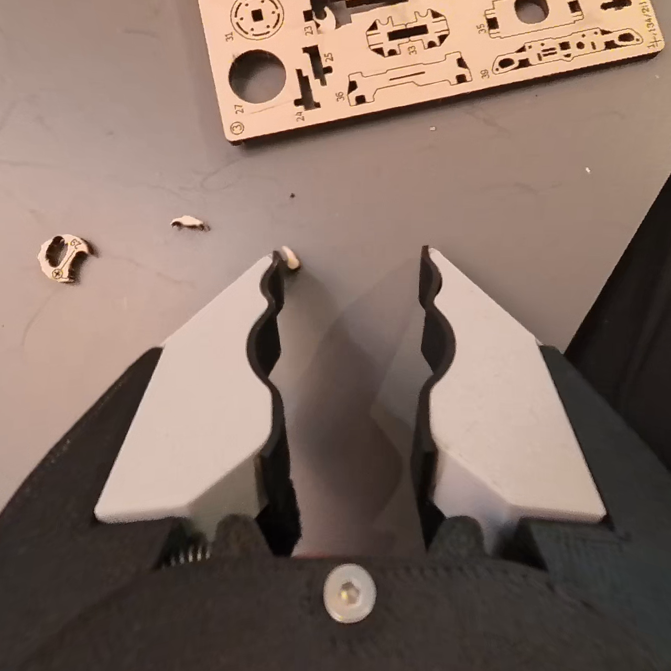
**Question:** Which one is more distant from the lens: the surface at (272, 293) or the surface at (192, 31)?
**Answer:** The surface at (192, 31).

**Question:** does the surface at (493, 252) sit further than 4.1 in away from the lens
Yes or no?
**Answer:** Yes.

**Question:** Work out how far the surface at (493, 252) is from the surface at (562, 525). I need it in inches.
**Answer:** Approximately 4.2 in.

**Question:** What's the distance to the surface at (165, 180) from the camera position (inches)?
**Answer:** Approximately 6.3 in.

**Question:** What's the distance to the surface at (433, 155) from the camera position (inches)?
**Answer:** Approximately 6.0 in.

